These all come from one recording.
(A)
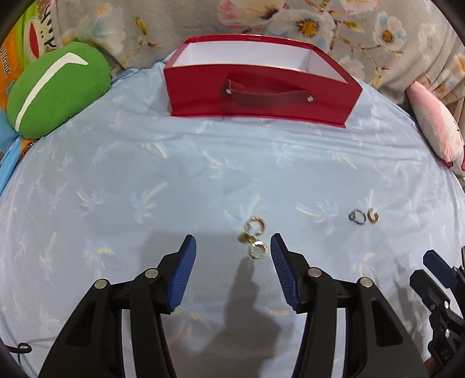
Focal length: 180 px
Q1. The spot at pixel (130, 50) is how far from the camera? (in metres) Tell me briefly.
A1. Approximately 0.369 m.

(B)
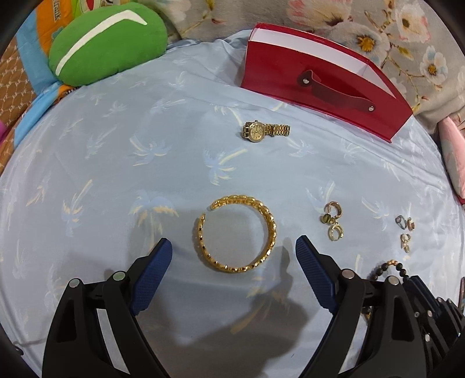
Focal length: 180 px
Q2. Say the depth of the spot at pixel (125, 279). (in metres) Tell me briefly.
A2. 0.065 m.

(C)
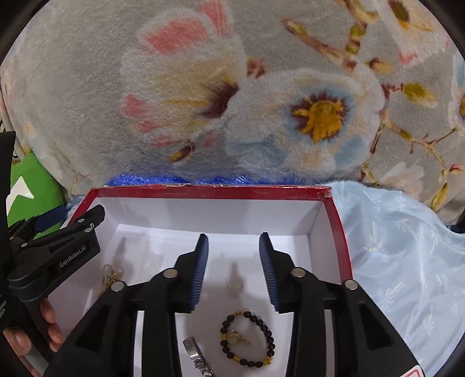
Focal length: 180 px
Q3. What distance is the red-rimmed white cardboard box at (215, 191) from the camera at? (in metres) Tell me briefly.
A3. Depth: 0.185 m.

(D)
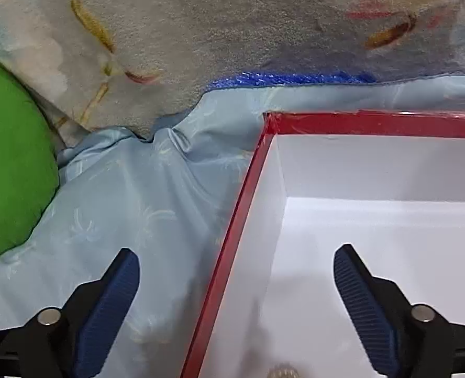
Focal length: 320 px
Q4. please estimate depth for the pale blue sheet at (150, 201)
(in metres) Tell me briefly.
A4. Depth: 0.288 m.

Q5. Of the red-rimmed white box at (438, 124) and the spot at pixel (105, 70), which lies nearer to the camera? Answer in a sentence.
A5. The red-rimmed white box at (438, 124) is closest.

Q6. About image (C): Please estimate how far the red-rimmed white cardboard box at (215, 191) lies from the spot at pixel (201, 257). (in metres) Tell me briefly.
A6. Somewhere around 0.098 m.

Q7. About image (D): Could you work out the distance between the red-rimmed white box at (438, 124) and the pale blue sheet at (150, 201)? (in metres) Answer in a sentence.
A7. It's about 0.241 m.

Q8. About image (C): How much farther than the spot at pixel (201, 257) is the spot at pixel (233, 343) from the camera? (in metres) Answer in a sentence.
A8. The spot at pixel (233, 343) sits 0.049 m further back.

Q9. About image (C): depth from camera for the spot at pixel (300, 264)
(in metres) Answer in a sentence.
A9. It's roughly 0.197 m from the lens.

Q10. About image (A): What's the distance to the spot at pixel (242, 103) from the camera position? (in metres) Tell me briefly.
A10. Somewhere near 0.246 m.

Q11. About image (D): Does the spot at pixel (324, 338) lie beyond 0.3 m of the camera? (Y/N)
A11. N

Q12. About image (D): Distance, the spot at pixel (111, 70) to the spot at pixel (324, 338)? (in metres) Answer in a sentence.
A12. I get 0.326 m.

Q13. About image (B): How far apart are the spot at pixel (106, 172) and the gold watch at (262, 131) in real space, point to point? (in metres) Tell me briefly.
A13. 0.170 m or so.

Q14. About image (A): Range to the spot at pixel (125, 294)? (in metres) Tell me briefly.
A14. Close to 0.064 m.

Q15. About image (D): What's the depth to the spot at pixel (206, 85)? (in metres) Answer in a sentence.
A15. It's roughly 0.331 m from the lens.

